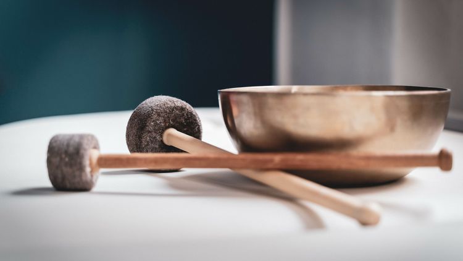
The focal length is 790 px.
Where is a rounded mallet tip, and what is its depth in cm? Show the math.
Location: (160, 122)
Edges: (125, 136), (195, 111)
Size in pixels = sqrt((195 - 125)^2 + (136 - 111)^2) = 74 px
Physical size ≈ 6.3 cm
Depth = focal length * physical size / size in pixels = 790 * 6.3 / 74 = 67.3 cm
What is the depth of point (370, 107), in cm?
54.8
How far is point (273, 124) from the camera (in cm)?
56.6
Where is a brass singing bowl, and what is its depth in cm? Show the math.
Location: (337, 122)
Edges: (224, 120), (442, 126)
Size in pixels = sqrt((442 - 224)^2 + (126 - 120)^2) = 218 px
Physical size ≈ 15.6 cm
Depth = focal length * physical size / size in pixels = 790 * 15.6 / 218 = 56.5 cm
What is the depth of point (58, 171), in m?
0.57
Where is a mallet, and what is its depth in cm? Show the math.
Location: (87, 159)
Edges: (47, 159), (449, 159)
Size in pixels = 449 - 47 = 402 px
Physical size ≈ 28.7 cm
Depth = focal length * physical size / size in pixels = 790 * 28.7 / 402 = 56.4 cm
